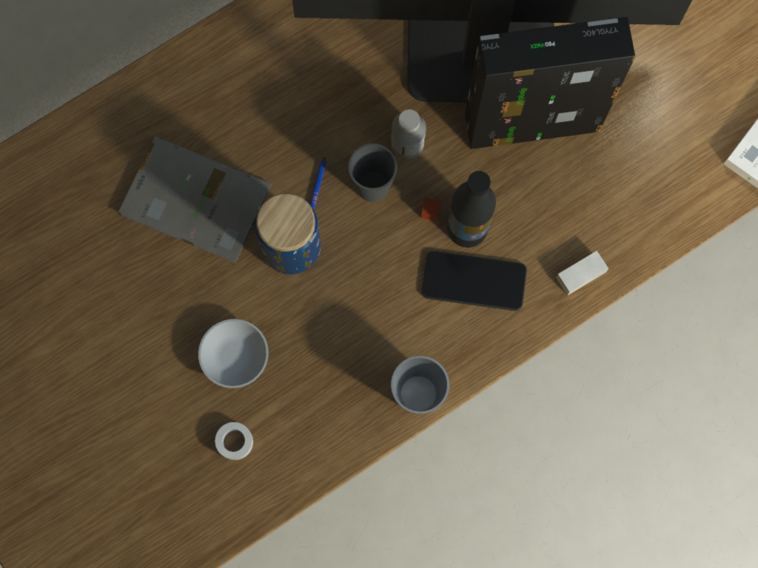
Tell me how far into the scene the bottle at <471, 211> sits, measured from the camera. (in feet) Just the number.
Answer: 6.3
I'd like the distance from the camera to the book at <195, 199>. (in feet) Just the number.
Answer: 6.8
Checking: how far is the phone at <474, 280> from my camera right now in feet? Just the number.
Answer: 6.7
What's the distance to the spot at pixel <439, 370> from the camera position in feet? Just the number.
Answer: 6.4
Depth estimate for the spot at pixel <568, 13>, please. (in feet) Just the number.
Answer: 6.5
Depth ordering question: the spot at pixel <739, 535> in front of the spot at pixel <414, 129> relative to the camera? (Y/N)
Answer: N
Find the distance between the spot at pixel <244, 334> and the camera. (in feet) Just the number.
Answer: 6.6
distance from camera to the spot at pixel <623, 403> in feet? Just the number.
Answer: 9.0
